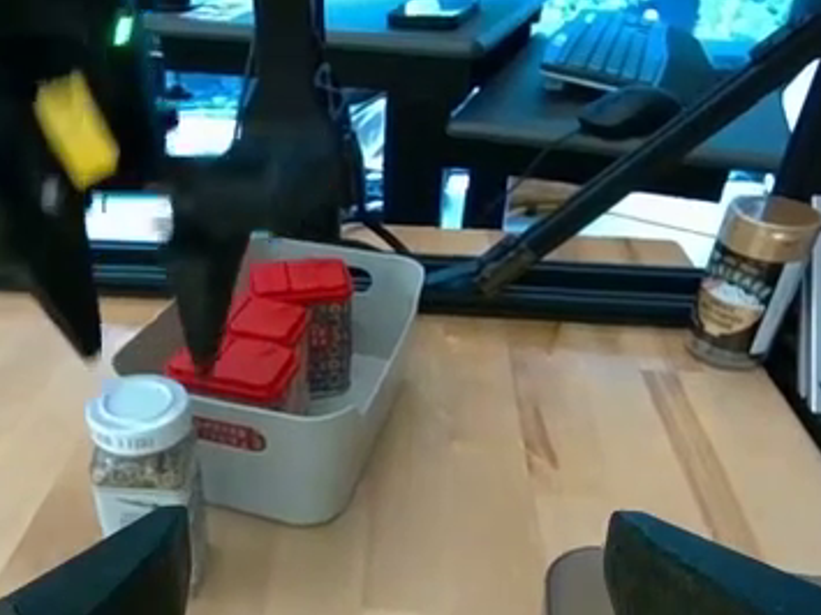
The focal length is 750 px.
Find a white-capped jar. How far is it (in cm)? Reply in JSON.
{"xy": [137, 415], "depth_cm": 31.8}
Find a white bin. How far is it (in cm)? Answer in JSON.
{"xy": [283, 475], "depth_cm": 39.0}
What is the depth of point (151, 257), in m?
0.67
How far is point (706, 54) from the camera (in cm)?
98.0
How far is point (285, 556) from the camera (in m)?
0.40
